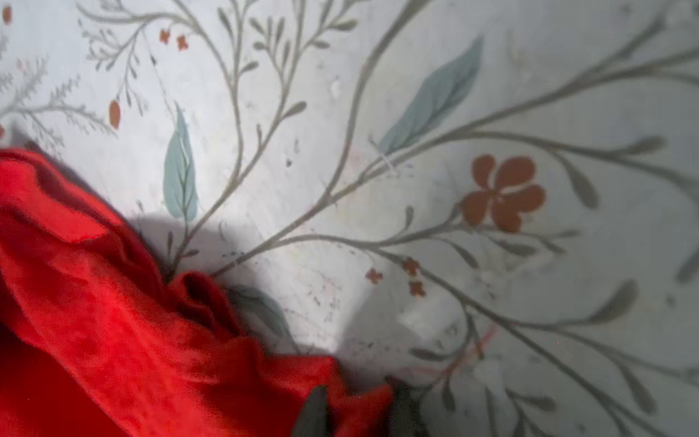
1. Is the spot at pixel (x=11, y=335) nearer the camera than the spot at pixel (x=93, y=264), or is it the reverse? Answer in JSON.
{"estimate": "spot at pixel (x=93, y=264)"}
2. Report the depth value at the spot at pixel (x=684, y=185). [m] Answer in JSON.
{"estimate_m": 0.061}
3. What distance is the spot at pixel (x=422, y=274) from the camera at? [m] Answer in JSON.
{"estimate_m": 0.086}
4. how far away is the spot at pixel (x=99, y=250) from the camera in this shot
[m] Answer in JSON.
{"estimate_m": 0.126}
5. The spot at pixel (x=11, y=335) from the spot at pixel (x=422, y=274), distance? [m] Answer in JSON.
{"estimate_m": 0.162}
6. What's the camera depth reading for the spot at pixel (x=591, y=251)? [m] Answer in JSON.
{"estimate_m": 0.070}
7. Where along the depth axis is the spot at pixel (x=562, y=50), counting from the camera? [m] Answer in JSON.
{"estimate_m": 0.064}
